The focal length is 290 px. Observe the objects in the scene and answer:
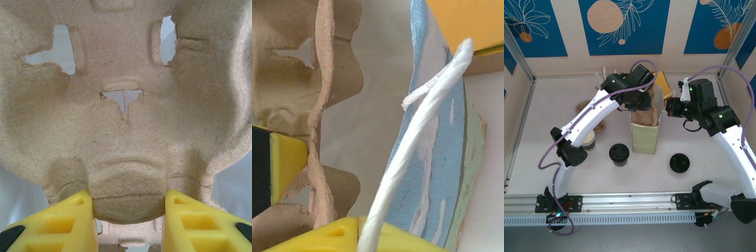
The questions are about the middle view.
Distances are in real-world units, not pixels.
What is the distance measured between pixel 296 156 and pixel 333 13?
73 mm

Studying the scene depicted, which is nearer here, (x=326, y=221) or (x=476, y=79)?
(x=326, y=221)

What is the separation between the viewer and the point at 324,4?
0.420 ft

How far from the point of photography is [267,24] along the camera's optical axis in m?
0.19

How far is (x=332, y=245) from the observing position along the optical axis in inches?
2.77

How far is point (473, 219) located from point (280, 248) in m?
0.33

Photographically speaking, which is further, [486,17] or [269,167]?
[486,17]

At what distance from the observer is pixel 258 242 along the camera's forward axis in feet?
0.65

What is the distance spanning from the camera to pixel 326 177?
147mm

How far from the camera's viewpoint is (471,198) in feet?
1.21

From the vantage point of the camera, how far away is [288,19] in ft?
0.63

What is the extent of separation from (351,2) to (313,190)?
3.97 inches

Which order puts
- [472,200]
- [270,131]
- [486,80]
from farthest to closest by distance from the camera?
[486,80], [472,200], [270,131]

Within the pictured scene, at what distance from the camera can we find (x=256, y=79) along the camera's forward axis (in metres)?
0.20

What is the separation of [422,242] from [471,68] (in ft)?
1.19

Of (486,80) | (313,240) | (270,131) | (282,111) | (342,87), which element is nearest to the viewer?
(313,240)

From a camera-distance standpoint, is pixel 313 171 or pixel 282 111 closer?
pixel 313 171

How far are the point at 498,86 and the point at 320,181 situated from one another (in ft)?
1.07

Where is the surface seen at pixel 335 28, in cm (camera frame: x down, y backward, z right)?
(-4.8, -14.3, -2.1)

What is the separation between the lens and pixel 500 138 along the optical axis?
377 millimetres

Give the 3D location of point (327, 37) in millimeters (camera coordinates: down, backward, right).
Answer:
(-39, -129, -23)

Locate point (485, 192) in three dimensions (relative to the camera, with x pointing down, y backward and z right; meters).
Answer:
(0.080, -0.365, 0.129)

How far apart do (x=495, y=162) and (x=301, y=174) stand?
0.933ft
